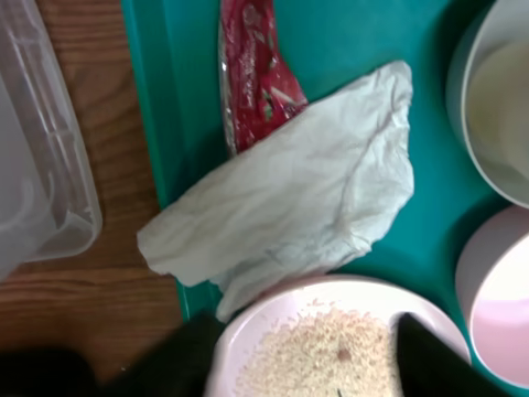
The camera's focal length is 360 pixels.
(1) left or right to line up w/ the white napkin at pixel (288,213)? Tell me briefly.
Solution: Left, judging by the image.
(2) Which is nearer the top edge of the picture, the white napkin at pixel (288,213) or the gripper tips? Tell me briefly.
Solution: The white napkin at pixel (288,213) is closer to the top edge than the gripper tips.
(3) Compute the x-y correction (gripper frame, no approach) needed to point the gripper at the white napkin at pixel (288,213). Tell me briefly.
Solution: Go 1.0 cm left and 2.2 cm down.
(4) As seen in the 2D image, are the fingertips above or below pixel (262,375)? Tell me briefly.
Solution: In the 2D image, the fingertips are above pixel (262,375).
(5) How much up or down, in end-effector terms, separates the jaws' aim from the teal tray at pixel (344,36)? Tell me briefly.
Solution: Offset is 6.6 cm up.
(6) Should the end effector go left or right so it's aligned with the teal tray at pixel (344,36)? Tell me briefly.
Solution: I'd say right.
